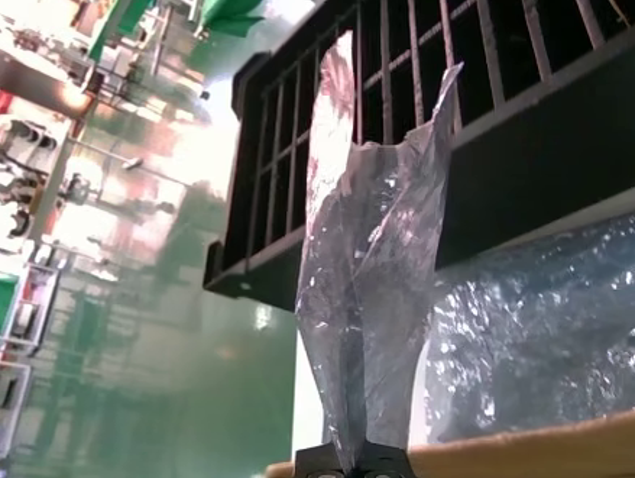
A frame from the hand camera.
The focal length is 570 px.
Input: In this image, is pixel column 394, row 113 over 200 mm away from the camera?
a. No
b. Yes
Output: b.
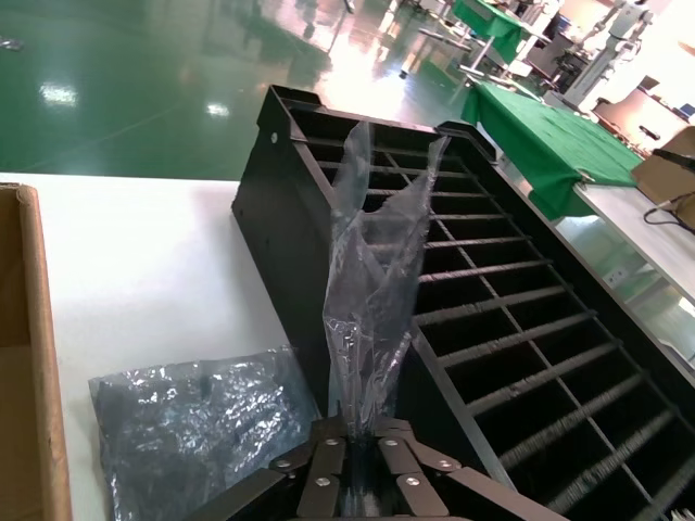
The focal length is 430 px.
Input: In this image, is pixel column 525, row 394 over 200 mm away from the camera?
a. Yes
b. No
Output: a.
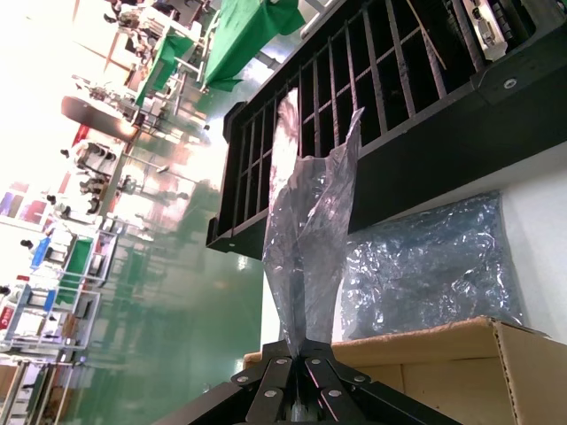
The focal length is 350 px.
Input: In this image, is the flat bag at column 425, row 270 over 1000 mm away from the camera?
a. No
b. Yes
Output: a.
